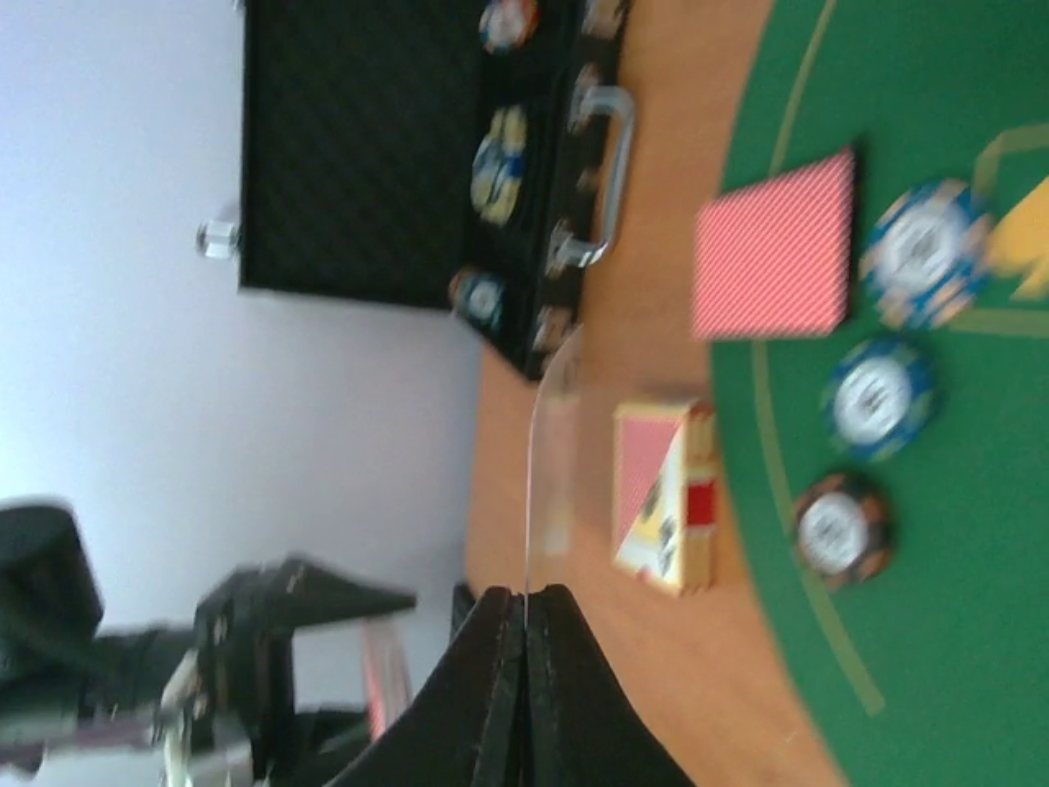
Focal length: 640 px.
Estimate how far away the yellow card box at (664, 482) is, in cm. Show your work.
Actual span ≈ 9.6 cm
Opposite edges: (664, 402), (664, 591)
Span in the image = 591 − 402 = 189 px
Distance from the camera = focal length × actual span / span in the image = 640 × 9.6 / 189 = 32.5 cm
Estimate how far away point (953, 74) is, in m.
0.209
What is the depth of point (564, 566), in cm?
48.0
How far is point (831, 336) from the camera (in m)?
0.254
